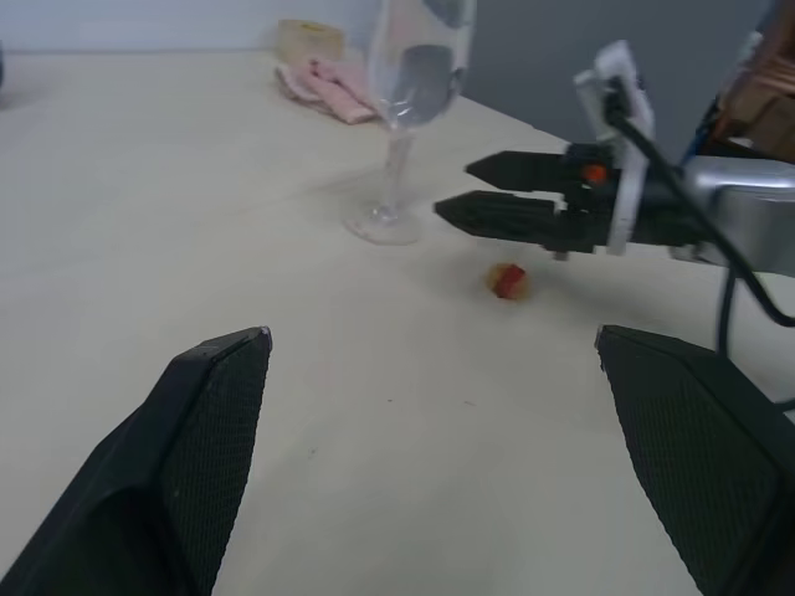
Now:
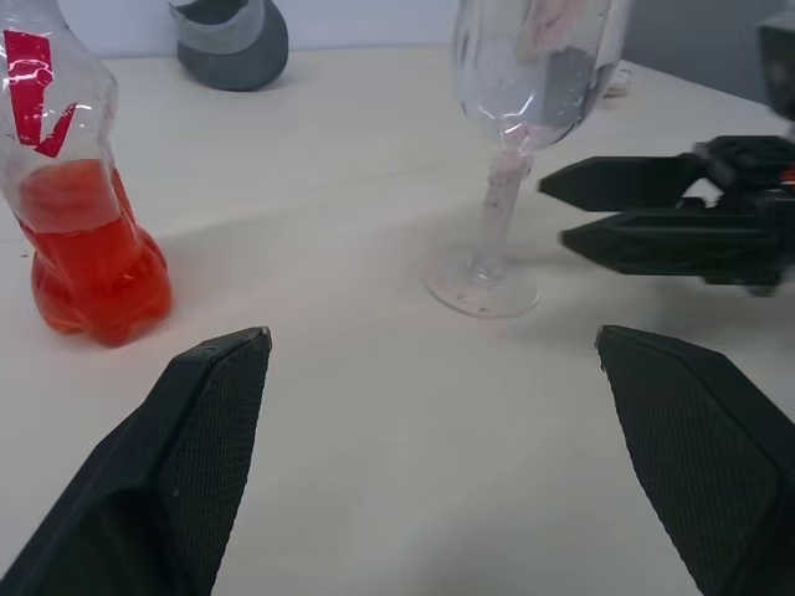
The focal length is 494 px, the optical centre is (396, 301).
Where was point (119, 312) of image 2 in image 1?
out of view
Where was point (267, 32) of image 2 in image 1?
out of view
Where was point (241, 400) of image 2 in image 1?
on the gripper
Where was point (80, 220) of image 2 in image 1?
out of view
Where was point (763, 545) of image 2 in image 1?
on the gripper
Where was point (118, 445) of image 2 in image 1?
on the gripper
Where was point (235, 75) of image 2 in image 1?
out of view
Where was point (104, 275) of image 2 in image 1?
out of view
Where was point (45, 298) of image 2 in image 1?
out of view
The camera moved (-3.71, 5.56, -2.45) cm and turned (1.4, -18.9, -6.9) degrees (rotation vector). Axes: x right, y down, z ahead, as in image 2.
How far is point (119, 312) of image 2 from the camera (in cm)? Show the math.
In image 1: out of view, so can't triangulate
Estimated depth ≈ 21.7 cm
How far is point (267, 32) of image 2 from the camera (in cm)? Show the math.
In image 1: out of view, so can't triangulate
Estimated depth ≈ 48.0 cm
